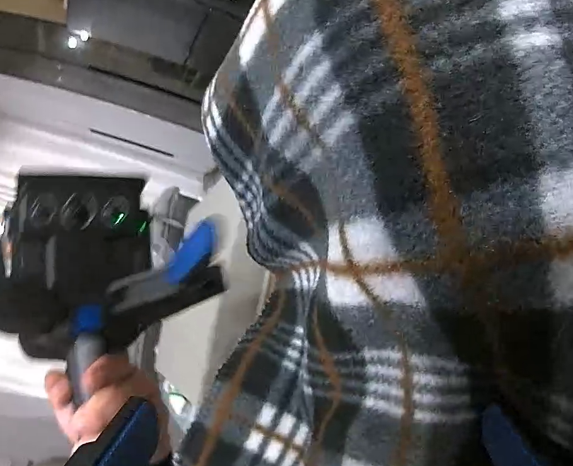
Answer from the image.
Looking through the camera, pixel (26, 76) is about 2.15 m away.
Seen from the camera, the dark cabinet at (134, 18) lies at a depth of 1.65 m.
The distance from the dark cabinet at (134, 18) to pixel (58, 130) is 1.52 m.
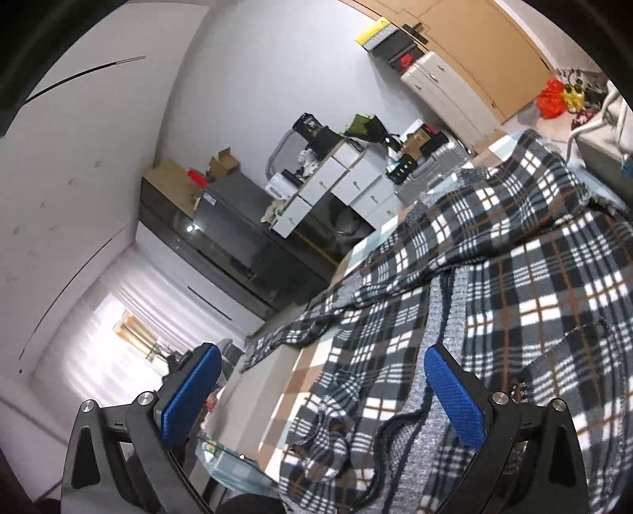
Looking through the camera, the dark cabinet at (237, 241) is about 2.13 m away.
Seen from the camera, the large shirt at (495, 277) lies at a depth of 0.23 m.
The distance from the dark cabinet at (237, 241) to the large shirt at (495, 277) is 2.16 m.
